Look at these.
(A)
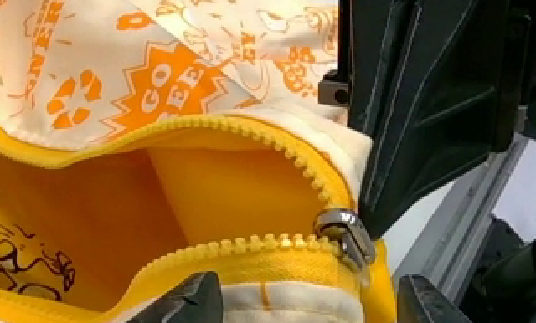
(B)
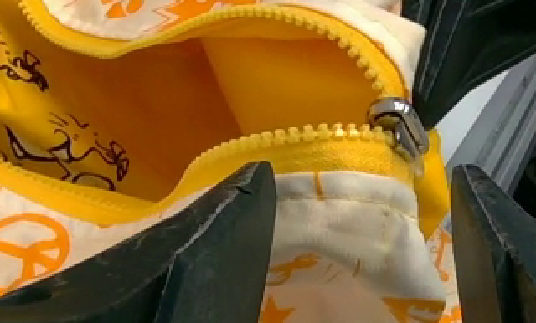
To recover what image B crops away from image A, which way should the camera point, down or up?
up
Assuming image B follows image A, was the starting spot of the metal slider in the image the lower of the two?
yes
